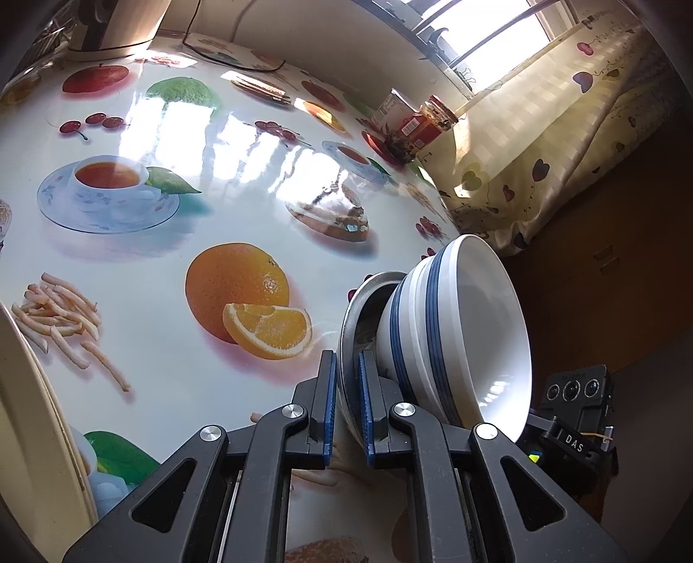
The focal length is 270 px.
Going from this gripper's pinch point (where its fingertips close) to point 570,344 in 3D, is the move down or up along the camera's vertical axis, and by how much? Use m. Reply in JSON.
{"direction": "down", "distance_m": 0.154}

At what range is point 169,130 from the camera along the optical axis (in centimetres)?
15.2

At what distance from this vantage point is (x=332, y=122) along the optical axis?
1.112 ft

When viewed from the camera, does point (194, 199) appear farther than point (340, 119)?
No

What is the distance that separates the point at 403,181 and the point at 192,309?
36.6 cm

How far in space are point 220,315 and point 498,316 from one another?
16.6cm

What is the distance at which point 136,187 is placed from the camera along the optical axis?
121mm

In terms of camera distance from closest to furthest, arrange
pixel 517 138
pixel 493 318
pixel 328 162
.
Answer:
pixel 493 318, pixel 328 162, pixel 517 138

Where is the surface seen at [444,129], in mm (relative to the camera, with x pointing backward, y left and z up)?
(-369, -170, 275)

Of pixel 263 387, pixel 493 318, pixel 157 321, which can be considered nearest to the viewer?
pixel 157 321

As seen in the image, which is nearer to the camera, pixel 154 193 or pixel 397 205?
pixel 154 193

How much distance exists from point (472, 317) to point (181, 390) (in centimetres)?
16.3

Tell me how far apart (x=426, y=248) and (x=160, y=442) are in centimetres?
32.4

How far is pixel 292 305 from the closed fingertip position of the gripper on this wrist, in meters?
0.053

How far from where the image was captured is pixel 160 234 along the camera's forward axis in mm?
124

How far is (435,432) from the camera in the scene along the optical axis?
6.5 cm

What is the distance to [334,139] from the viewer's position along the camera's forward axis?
0.311 meters

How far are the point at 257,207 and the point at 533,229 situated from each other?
2.188 ft

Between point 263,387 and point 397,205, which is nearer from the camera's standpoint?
point 263,387

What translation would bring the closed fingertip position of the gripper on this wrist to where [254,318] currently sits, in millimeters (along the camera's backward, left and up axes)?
(-13, 50, 20)

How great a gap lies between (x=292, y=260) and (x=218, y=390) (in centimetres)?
9.8

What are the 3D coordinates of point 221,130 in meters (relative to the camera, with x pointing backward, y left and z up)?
(-0.188, 0.111, 0.144)

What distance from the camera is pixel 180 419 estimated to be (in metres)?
0.095

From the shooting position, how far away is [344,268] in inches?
8.18

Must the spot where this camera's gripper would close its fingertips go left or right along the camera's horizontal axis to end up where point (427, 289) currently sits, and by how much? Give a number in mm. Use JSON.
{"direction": "right", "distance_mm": 32}

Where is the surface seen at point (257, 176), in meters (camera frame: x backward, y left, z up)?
(-0.192, 0.070, 0.092)

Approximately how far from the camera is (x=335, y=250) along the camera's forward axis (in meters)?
0.211
